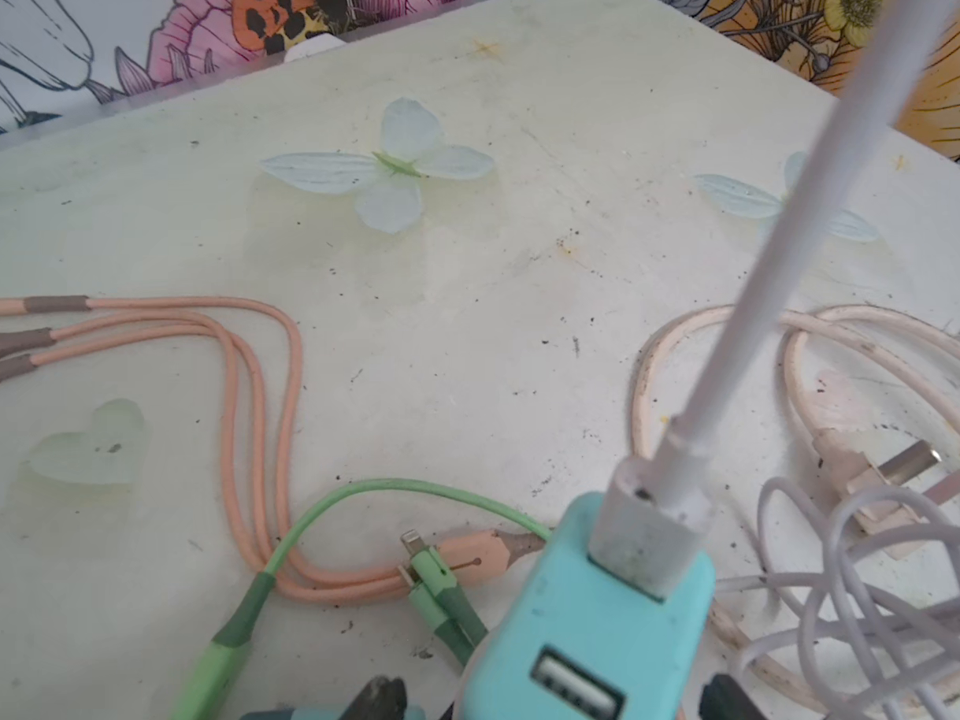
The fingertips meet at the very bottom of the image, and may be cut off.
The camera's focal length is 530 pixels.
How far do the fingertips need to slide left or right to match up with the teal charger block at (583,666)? right 0.5 cm
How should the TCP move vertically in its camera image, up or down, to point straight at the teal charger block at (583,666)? up
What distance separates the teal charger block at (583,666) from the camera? approximately 7.0 cm
